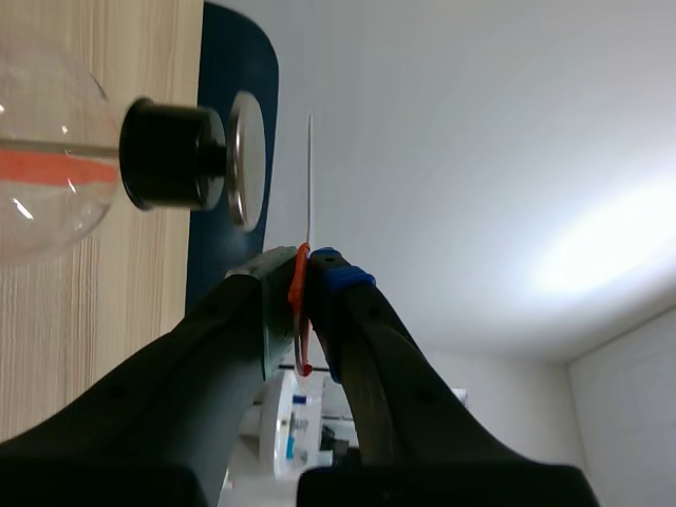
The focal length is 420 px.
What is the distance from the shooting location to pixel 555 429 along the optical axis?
229.4cm

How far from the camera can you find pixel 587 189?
4.098ft

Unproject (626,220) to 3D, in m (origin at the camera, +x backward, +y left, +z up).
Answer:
(-1.347, -0.931, 0.101)

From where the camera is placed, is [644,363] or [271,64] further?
[644,363]

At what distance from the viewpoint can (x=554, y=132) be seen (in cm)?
109.3

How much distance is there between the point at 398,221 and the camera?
1.445 m

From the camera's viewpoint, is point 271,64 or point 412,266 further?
point 412,266

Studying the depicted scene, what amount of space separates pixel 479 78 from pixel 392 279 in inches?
37.97

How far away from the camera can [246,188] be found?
0.448 ft

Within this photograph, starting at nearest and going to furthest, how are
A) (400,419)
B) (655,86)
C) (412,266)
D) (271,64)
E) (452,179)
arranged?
(400,419) → (271,64) → (655,86) → (452,179) → (412,266)

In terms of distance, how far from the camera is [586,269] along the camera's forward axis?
63.10 inches

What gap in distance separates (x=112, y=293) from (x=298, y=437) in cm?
219.4

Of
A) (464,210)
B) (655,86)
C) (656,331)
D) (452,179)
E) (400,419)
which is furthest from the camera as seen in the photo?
(656,331)

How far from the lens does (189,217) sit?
0.509m

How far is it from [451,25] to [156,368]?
39.48 inches

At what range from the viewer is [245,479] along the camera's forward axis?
207.7 centimetres

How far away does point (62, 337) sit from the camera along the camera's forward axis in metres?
0.286

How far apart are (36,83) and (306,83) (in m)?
0.969

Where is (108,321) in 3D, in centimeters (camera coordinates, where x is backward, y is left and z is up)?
(-34.2, 19.7, -5.9)

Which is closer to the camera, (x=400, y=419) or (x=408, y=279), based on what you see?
(x=400, y=419)

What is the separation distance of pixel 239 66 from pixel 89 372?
43.2 centimetres

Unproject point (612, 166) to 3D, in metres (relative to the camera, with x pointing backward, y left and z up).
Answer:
(-1.167, -0.764, 0.242)

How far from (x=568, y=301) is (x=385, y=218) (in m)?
0.995
